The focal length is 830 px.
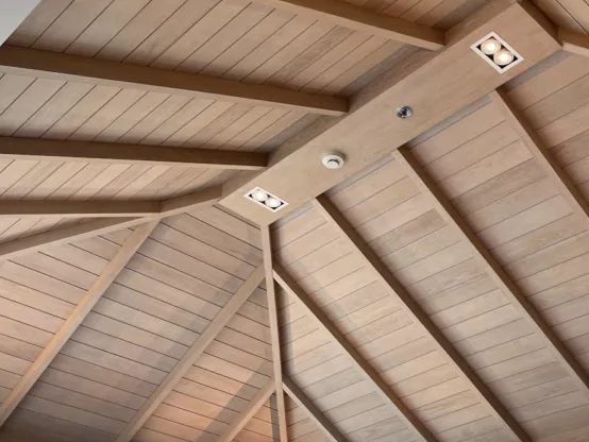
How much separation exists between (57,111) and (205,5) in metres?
0.74

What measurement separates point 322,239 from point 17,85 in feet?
6.25

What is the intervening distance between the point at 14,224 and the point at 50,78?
121 cm

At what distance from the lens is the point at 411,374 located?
16.1 ft

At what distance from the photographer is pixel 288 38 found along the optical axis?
3.24 meters

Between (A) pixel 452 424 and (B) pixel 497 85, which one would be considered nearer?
(B) pixel 497 85

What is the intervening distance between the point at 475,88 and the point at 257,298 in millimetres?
1998

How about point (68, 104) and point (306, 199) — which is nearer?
point (68, 104)

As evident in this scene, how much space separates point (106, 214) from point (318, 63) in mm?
1297

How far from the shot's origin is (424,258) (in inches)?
171

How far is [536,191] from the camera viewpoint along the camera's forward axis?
389cm

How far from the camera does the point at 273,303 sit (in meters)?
4.81

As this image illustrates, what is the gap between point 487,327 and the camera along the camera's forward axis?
448 cm

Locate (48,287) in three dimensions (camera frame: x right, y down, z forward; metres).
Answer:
(-1.30, 0.36, 4.49)

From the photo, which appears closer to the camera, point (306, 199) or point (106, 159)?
point (106, 159)

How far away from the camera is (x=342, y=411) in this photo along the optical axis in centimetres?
531

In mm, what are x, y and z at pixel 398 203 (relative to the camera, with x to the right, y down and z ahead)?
(526, -88, 4160)

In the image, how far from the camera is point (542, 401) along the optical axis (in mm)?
4608

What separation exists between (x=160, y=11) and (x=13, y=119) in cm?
76

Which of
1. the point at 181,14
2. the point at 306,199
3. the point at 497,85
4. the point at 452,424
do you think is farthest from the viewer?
the point at 452,424

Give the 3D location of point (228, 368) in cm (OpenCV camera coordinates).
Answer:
(-42, 93, 524)

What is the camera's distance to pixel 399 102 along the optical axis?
142 inches

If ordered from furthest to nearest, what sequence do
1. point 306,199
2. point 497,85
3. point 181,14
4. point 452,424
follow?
point 452,424 → point 306,199 → point 497,85 → point 181,14
